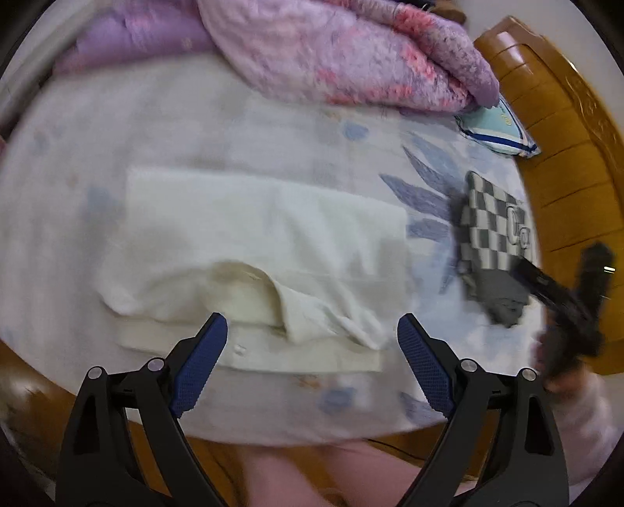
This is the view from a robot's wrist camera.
How far is the surface at <212, 113> away from the surface at <194, 300>? Roughly is fine. Tell me briefly.
~16 in
How far is the surface at <319, 382> away from the surface at <132, 210>? Roughly is fine. Tell me briefly.
~18 in
How far is the surface at <184, 220> away from the surface at <265, 421>? Roughly is fine. Tell me briefly.
~15 in
What's the distance from my viewpoint to the surface at <184, 220>? Roughly is fine. Tell me briefly.
Looks like 14 in.
Tell me how far into the scene the surface at <194, 300> sits, measured from the camera. Roughly is fine. Tell me briefly.
Roughly 14 in.
